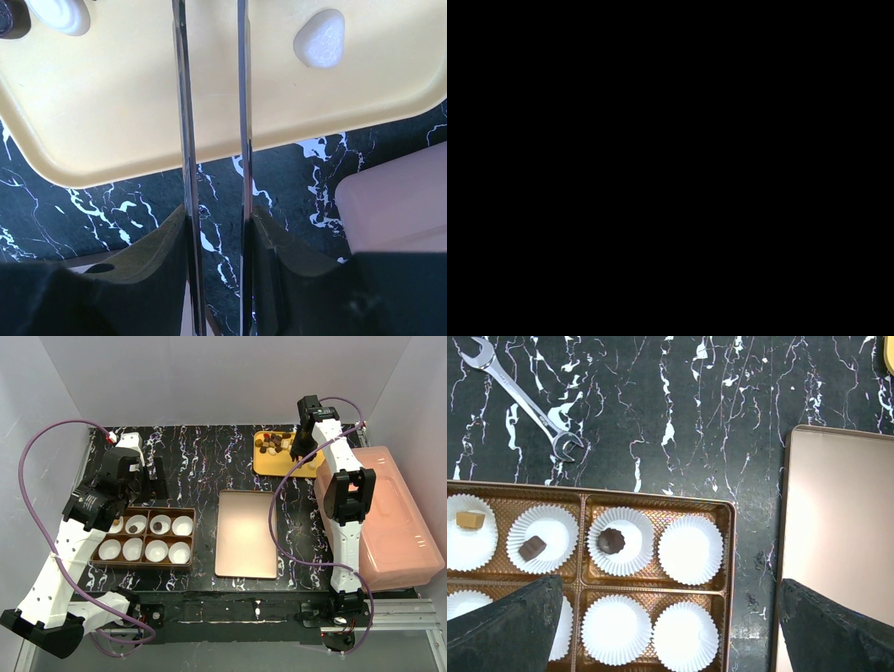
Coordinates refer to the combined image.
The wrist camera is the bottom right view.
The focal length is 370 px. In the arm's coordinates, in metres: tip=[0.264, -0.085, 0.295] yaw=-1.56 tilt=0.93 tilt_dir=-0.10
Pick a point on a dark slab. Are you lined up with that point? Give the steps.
Dark slab: pixel (532, 547)
Spot straight below the gripper: (637, 569)
Offset right in the image ≈ -0.112 m
Offset up in the image ≈ 0.023 m
Image right, in the arm's axes = (cos(yaw), sin(yaw)) = (cos(-1.56), sin(-1.56)) = (0.011, -1.000)
Image up, in the arm's axes = (-sin(yaw), cos(yaw)) = (1.000, 0.011)
Move = offset right · image right + offset up · image up = -0.112 · (0.011, -1.000) + 0.023 · (1.000, 0.011) = (0.022, 0.112) m
Target = tip + move = (0.264, -0.085) + (0.022, 0.112) = (0.286, 0.027) m
Distance to move = √(0.022² + 0.112²) = 0.114 m
Lined up (within 0.02 m)? 0.114 ≥ 0.02, so no
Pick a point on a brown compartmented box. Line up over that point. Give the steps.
Brown compartmented box: pixel (725, 589)
Spot straight below the gripper: (637, 569)
Offset right in the image ≈ 0.094 m
Offset up in the image ≈ -0.021 m
Image right, in the arm's axes = (cos(yaw), sin(yaw)) = (cos(-1.56), sin(-1.56)) = (0.011, -1.000)
Image up, in the arm's axes = (-sin(yaw), cos(yaw)) = (1.000, 0.011)
Move = offset right · image right + offset up · image up = 0.094 · (0.011, -1.000) + (-0.021) · (1.000, 0.011) = (-0.020, -0.094) m
Target = tip + move = (0.264, -0.085) + (-0.020, -0.094) = (0.244, -0.179) m
Distance to move = √((-0.020)² + (-0.094)²) = 0.096 m
Lined up before moving (within 0.02 m)? 0.096 ≥ 0.02, so no
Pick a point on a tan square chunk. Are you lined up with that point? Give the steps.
Tan square chunk: pixel (470, 519)
Spot straight below the gripper: (637, 569)
Offset right in the image ≈ -0.173 m
Offset up in the image ≈ 0.051 m
Image right, in the arm's axes = (cos(yaw), sin(yaw)) = (cos(-1.56), sin(-1.56)) = (0.011, -1.000)
Image up, in the arm's axes = (-sin(yaw), cos(yaw)) = (1.000, 0.011)
Move = offset right · image right + offset up · image up = -0.173 · (0.011, -1.000) + 0.051 · (1.000, 0.011) = (0.049, 0.174) m
Target = tip + move = (0.264, -0.085) + (0.049, 0.174) = (0.313, 0.089) m
Distance to move = √(0.049² + 0.174²) = 0.181 m
Lined up (within 0.02 m)? 0.181 ≥ 0.02, so no
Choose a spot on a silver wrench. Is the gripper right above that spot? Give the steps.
Silver wrench: pixel (525, 400)
Spot straight below the gripper: (637, 569)
Offset right in the image ≈ -0.126 m
Offset up in the image ≈ 0.189 m
Image right, in the arm's axes = (cos(yaw), sin(yaw)) = (cos(-1.56), sin(-1.56)) = (0.011, -1.000)
Image up, in the arm's axes = (-sin(yaw), cos(yaw)) = (1.000, 0.011)
Move = offset right · image right + offset up · image up = -0.126 · (0.011, -1.000) + 0.189 · (1.000, 0.011) = (0.188, 0.128) m
Target = tip + move = (0.264, -0.085) + (0.188, 0.128) = (0.452, 0.043) m
Distance to move = √(0.188² + 0.128²) = 0.227 m
Lined up (within 0.02 m)? 0.227 ≥ 0.02, so no
